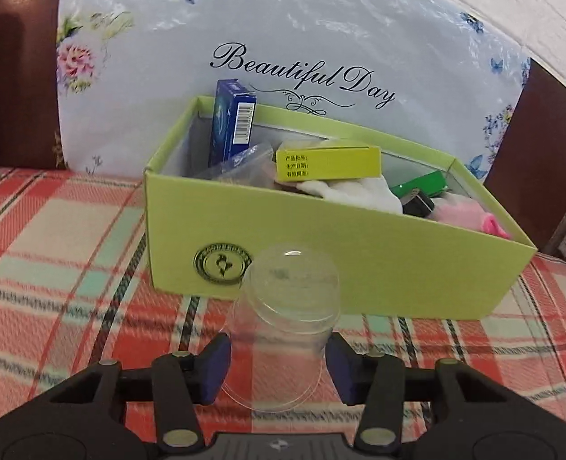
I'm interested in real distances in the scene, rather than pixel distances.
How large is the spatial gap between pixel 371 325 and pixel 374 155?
12.0cm

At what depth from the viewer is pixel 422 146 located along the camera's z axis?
1.062ft

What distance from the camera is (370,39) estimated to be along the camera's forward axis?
26.5 centimetres

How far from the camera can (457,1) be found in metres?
0.256

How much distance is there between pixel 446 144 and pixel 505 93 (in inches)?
3.97

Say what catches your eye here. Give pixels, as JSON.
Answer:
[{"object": "dark brown glossy wooden headboard", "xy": [8, 85]}]

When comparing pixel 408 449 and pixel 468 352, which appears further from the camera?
pixel 468 352

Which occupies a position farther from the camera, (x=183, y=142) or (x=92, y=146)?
(x=92, y=146)

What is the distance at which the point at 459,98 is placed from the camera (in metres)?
0.298

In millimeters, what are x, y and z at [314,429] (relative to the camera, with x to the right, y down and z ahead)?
(18, 110, 161)

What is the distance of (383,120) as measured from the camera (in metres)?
0.313

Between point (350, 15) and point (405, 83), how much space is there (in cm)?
8.6

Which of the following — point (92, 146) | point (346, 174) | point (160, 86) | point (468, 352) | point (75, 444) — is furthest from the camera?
point (92, 146)

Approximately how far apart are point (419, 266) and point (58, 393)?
0.207m

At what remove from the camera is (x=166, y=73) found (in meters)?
0.270

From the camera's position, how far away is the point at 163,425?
0.198 ft

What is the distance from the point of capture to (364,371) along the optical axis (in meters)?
0.099

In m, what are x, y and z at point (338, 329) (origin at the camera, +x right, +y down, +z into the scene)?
(0.039, 0.068, 0.221)
